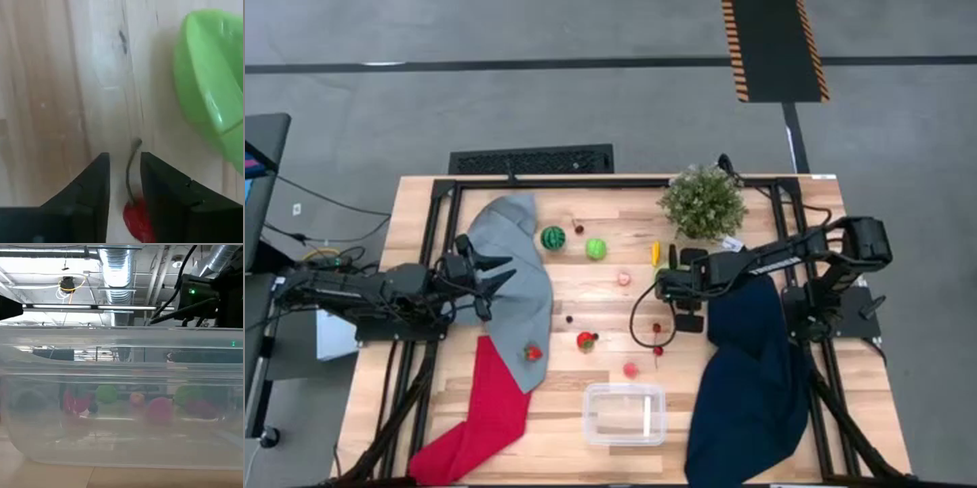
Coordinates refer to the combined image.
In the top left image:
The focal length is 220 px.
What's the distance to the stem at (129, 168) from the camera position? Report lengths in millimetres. 116 mm.
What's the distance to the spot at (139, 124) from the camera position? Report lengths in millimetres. 115 mm.
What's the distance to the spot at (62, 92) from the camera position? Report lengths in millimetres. 101 mm.
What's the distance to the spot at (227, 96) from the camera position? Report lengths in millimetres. 93 mm.
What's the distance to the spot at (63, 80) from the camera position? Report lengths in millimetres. 100 mm.
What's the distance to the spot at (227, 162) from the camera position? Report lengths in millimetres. 136 mm.
